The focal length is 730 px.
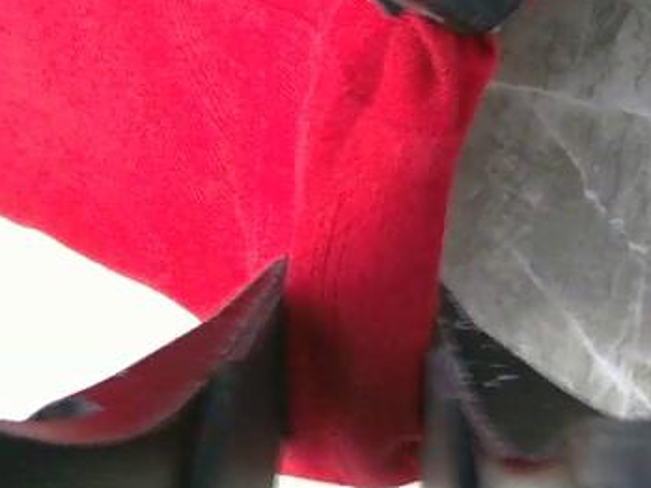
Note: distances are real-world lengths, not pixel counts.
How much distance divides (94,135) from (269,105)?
0.066m

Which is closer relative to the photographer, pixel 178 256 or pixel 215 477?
pixel 215 477

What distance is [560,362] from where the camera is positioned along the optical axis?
0.605 ft

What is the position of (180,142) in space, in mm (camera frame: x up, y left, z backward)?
(31, 43, -221)

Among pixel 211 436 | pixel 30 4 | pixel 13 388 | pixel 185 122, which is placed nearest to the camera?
pixel 211 436

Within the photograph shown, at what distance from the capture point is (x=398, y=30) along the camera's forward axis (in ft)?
0.350

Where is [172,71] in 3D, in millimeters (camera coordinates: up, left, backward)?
(52, 45, -218)

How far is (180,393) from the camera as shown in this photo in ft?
0.277

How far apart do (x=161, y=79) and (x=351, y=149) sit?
12.5 cm

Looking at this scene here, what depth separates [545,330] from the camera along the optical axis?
18.5 centimetres

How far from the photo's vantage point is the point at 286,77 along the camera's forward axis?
0.198 m

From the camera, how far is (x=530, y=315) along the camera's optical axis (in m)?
0.186

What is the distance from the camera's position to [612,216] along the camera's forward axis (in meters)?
0.174

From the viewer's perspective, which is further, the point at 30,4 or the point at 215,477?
the point at 30,4

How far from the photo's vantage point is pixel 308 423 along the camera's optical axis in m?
0.130

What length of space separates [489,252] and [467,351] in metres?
0.095

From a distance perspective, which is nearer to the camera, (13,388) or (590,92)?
(590,92)

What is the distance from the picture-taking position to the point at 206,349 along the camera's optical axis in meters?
0.100

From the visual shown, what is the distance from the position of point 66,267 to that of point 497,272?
149mm

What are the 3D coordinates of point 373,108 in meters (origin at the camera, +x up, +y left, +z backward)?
(0.021, -0.007, -0.110)

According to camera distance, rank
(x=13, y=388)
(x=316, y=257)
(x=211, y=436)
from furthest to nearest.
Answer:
1. (x=13, y=388)
2. (x=316, y=257)
3. (x=211, y=436)

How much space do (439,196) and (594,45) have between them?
88mm

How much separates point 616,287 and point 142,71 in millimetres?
150
